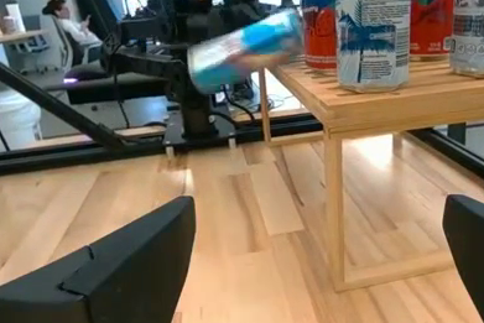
Would the gripper have to move left or right to meet the blue-tabbed can? left
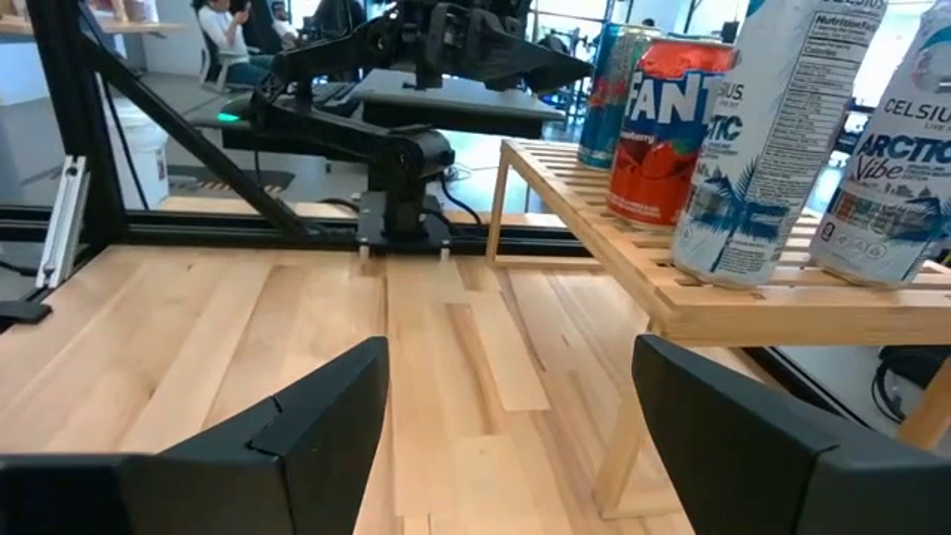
Would the gripper have to move left or right to meet the white can located at [804, 42]? right
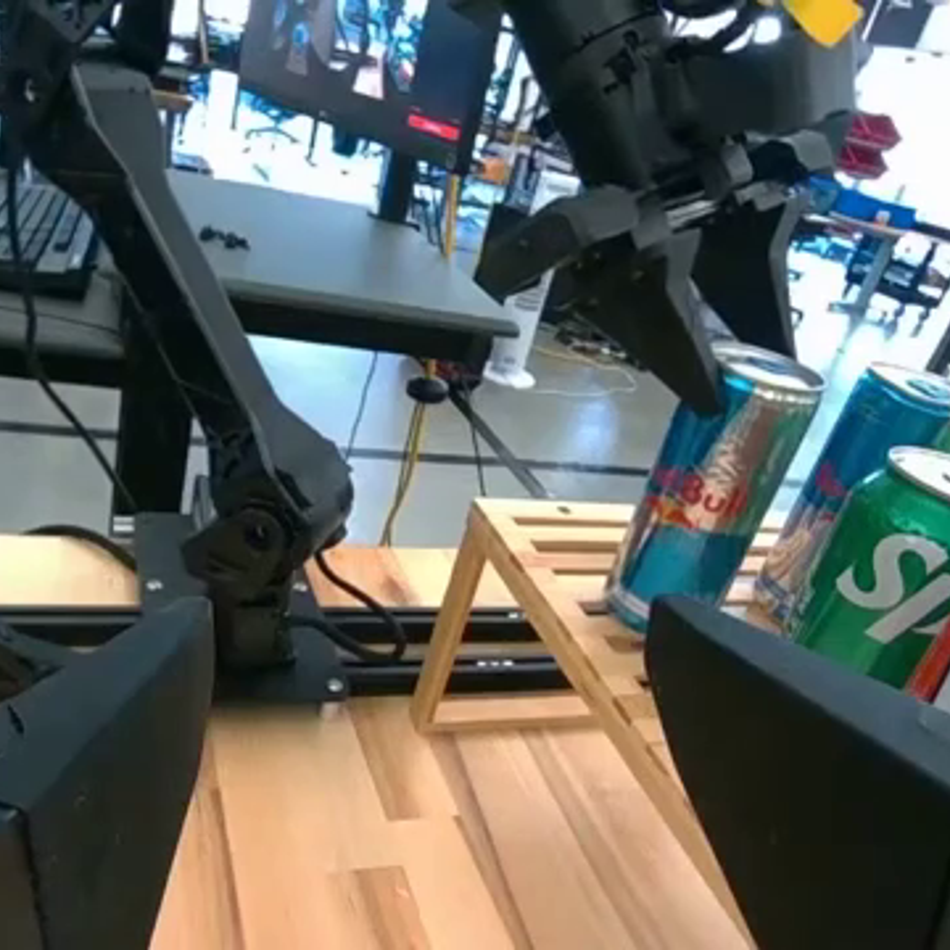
Would the gripper have to move left or right to meet the front-row green can located at [938, 523]? right
